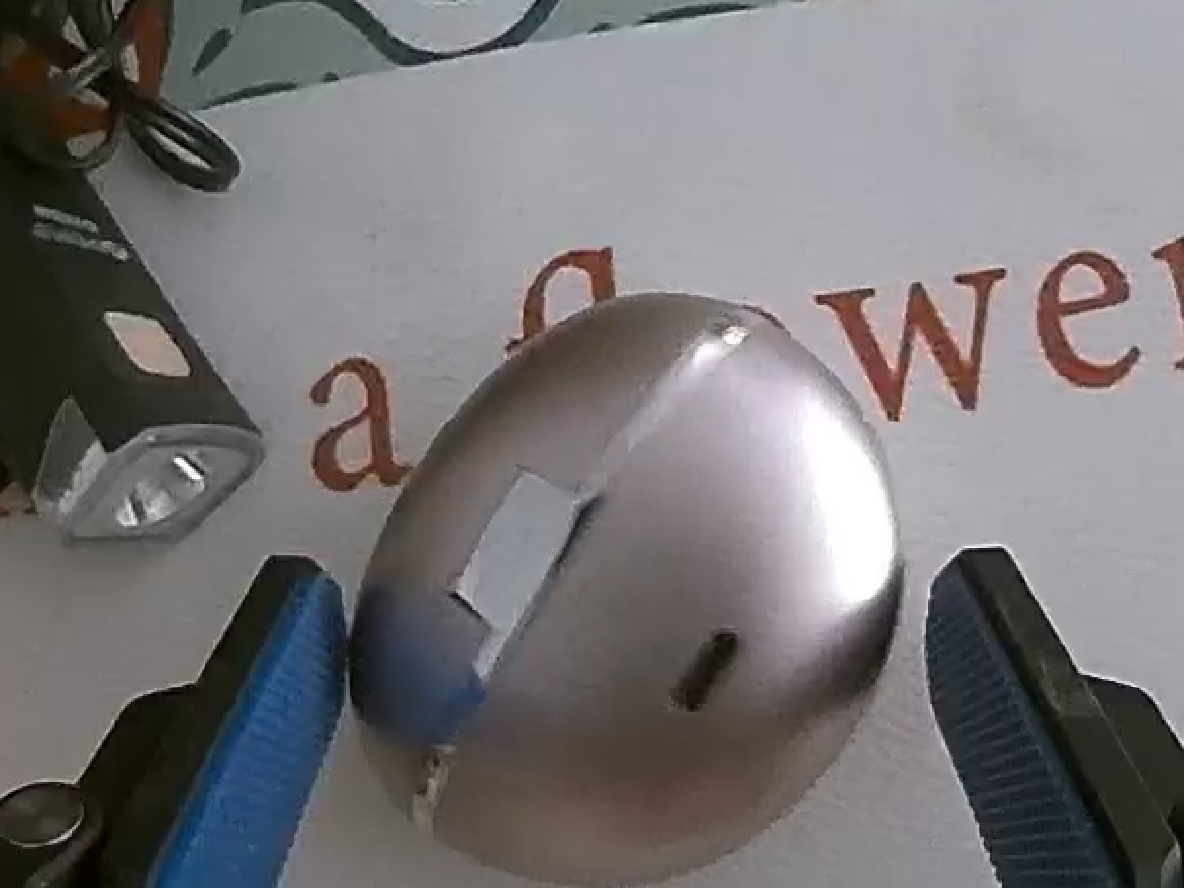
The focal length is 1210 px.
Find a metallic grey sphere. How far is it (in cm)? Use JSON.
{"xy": [629, 583], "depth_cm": 10.6}
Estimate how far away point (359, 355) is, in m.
0.149
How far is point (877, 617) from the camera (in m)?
0.111
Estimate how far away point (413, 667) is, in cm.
10.7
